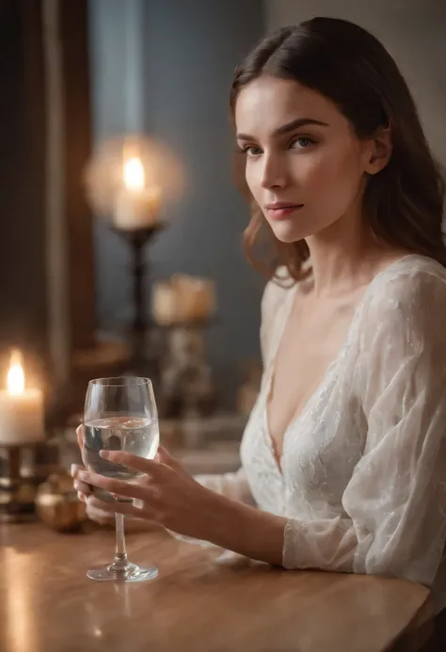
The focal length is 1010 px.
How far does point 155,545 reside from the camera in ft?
5.06

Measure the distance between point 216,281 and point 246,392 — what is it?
0.65 metres

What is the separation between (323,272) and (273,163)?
0.31 metres

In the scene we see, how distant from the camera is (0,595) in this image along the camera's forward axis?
4.31 ft

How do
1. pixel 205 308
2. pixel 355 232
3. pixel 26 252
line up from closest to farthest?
pixel 355 232, pixel 26 252, pixel 205 308

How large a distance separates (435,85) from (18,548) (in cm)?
231

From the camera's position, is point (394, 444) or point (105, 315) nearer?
point (394, 444)

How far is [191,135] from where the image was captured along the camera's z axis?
13.7 ft

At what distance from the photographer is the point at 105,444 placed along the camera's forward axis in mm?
1289

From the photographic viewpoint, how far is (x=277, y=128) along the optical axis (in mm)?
1523

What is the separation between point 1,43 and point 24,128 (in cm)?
22

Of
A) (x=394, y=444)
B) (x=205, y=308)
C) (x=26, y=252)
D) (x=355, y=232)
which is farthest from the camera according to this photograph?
(x=205, y=308)

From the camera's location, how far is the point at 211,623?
1.18 meters

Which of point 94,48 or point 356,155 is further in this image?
point 94,48

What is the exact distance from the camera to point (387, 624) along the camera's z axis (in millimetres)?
1180

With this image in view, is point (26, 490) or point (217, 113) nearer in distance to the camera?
point (26, 490)

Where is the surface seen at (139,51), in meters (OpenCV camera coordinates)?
(-0.35, -1.16, 4.27)

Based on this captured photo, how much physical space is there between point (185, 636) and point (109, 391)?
1.09 ft

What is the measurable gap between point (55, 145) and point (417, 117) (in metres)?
1.52

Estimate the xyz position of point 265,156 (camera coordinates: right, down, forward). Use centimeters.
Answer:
(7, -26, 154)

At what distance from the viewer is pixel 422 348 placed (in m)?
1.41

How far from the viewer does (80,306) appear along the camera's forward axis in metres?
3.10

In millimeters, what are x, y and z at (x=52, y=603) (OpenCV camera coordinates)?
(-215, 349, 1269)
